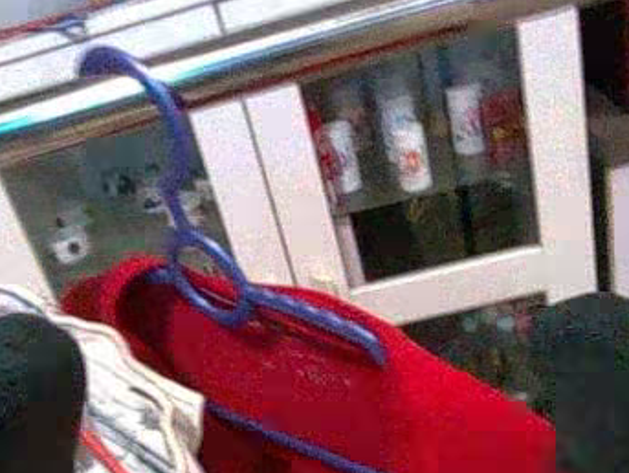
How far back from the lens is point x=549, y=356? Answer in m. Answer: 0.101m
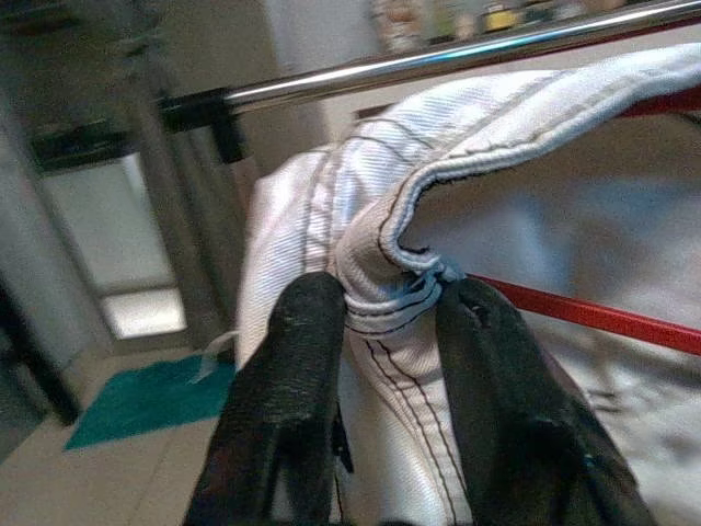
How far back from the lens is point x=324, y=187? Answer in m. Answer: 0.114m
